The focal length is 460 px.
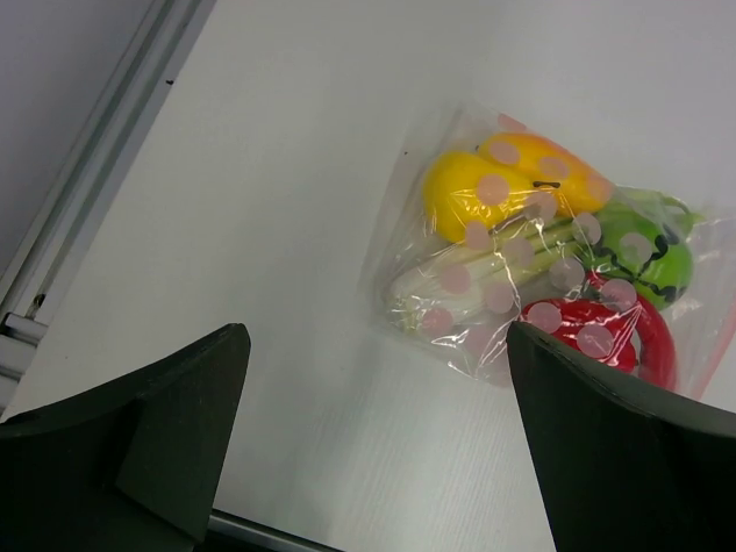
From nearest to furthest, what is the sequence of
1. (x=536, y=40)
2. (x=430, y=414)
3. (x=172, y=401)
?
(x=172, y=401) → (x=430, y=414) → (x=536, y=40)

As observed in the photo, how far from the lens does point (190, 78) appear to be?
1.373 ft

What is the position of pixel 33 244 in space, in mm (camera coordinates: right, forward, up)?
(-295, 399, 28)

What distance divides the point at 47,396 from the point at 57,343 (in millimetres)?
42

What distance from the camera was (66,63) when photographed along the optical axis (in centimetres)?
39.2

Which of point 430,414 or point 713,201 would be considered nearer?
point 430,414

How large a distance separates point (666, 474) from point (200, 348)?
0.104 m

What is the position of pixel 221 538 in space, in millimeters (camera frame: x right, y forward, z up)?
(-114, 352, -205)

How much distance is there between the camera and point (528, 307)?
0.373 metres

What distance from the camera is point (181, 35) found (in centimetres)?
43.5

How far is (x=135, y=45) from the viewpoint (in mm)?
438

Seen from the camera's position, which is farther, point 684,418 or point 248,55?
point 248,55

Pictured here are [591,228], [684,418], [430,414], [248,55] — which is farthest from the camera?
[248,55]

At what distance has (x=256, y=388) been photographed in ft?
1.245

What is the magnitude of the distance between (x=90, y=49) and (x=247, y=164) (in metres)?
0.177

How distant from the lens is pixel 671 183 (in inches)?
18.18

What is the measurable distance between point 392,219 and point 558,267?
150 millimetres

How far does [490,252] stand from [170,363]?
0.988ft

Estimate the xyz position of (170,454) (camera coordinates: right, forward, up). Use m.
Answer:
(-0.042, 0.096, -0.038)

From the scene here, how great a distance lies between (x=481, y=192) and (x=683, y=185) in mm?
263

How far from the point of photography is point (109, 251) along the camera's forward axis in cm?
38.4

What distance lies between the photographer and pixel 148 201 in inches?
15.54

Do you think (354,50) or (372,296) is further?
(354,50)
